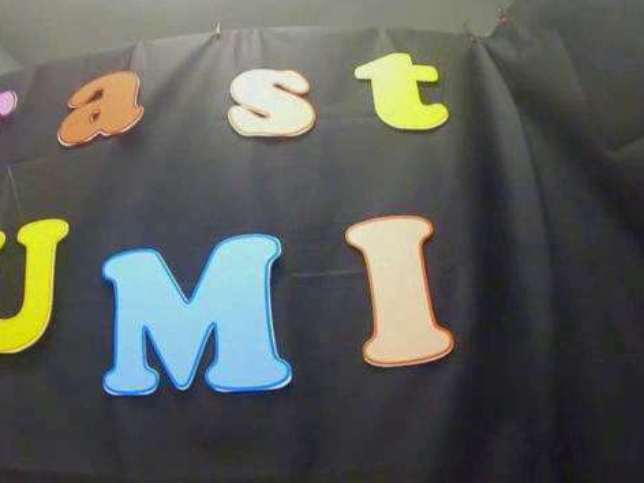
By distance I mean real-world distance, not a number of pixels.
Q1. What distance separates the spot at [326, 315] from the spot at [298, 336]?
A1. 6.7 centimeters

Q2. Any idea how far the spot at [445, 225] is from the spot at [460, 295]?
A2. 16.3 centimeters

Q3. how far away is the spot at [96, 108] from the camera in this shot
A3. 94.6 centimeters

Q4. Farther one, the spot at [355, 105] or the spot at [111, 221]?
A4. The spot at [355, 105]

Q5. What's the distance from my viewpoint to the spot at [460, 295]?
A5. 81.9 centimeters

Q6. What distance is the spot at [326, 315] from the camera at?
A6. 79.0 centimeters

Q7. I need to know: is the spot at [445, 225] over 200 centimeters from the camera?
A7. No

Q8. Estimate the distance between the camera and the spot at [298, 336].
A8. 77.2 centimeters

